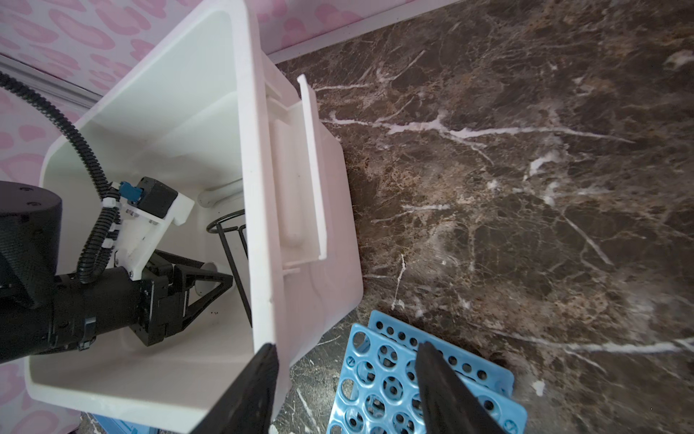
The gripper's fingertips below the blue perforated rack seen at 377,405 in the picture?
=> No
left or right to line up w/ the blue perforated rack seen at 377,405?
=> Right
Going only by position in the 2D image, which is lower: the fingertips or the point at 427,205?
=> The fingertips
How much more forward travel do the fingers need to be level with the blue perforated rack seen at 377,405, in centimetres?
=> 5.0 cm
